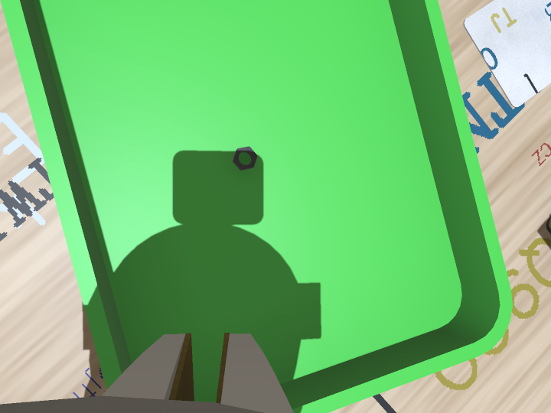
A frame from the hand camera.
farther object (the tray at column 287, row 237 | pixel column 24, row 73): The tray at column 287, row 237.
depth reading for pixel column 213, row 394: 8.2 in.
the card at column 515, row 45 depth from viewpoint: 9.8 in.
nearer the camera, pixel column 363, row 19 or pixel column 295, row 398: Pixel column 295, row 398.
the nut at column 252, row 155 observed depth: 8.3 in.
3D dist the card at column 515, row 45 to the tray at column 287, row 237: 6.3 in.
